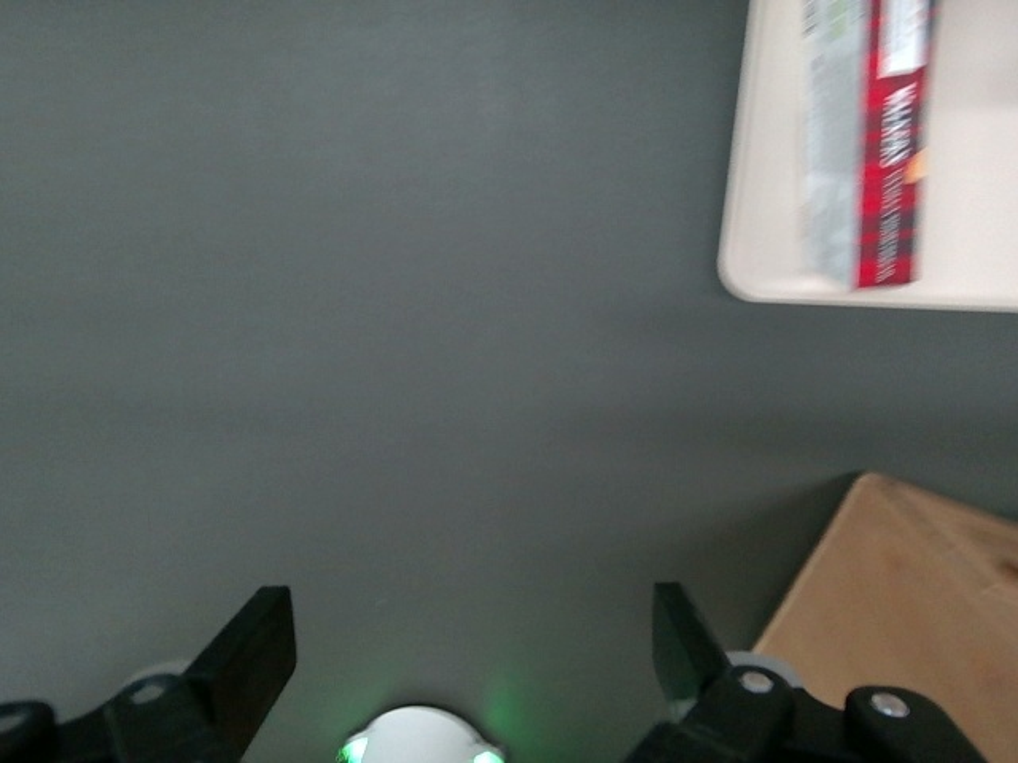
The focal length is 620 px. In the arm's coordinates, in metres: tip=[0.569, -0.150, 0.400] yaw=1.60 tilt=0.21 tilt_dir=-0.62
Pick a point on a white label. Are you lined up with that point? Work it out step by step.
White label: pixel (910, 59)
Going straight down, the gripper lands at: (554, 301)
Gap right in the image ≈ 0.215 m
Gap up in the image ≈ 0.167 m
Image right, in the arm's axes = (cos(yaw), sin(yaw)) = (cos(1.60), sin(1.60)) = (-0.029, 1.000)
Image up, in the arm's axes = (-sin(yaw), cos(yaw)) = (-1.000, -0.029)
Move = gap right · image right + gap up · image up = 0.215 · (-0.029, 1.000) + 0.167 · (-1.000, -0.029) = (-0.173, 0.210) m
Target = tip + move = (0.569, -0.150) + (-0.173, 0.210) = (0.396, 0.060) m
Length of the move = √((-0.173)² + 0.210²) = 0.272 m
Lined up (within 0.02 m)? 0.272 ≥ 0.02, so no
